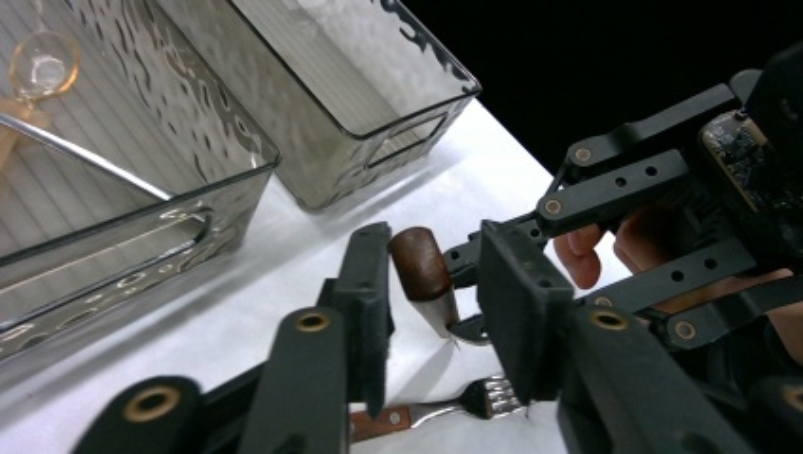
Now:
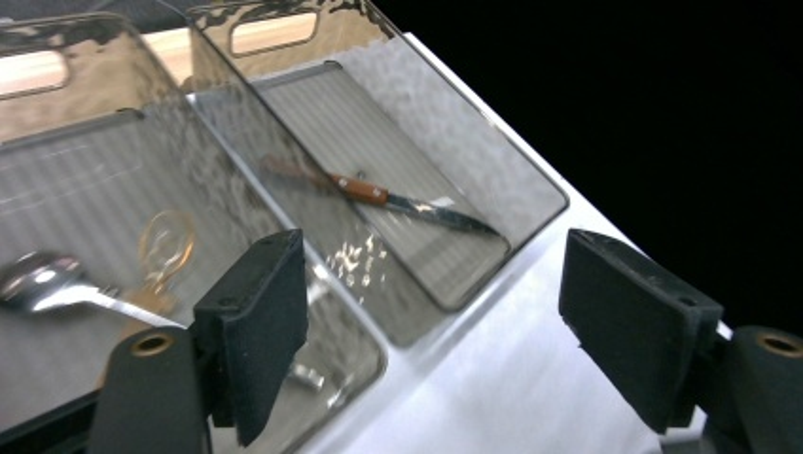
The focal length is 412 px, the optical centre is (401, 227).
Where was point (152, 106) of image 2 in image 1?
out of view
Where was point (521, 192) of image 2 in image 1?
[438, 87]
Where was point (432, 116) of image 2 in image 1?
[355, 16]
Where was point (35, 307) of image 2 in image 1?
out of view
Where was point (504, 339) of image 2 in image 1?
[417, 222]
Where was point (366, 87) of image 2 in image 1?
out of view
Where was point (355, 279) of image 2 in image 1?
hidden
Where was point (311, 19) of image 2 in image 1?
out of view
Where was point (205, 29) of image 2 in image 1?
out of view
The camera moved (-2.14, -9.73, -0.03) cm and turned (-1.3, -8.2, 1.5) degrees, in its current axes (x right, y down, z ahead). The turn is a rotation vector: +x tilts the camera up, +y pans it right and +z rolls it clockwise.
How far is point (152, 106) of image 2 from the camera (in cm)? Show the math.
Match in image 1: out of view, so can't triangulate
Depth ~ 28.3 cm
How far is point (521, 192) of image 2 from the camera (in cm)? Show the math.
Match in image 1: (438, 87)
Lens distortion: small
With the camera's turn undone = (438, 87) rotated by (1.3, 8.2, -1.5) degrees = (495, 71)
Shift in y = 71 - 192 = -121 px
Pixels from centre = 71 - 227 = -156 px
Depth = (focal length * move down - pixels from centre * move ahead) / shift = (412 * (-9.73) - (-156) * (-0.03)) / (-121) = (-4008.76 - 4.68) / (-121) = -4013.44 / (-121) = 33.2 cm
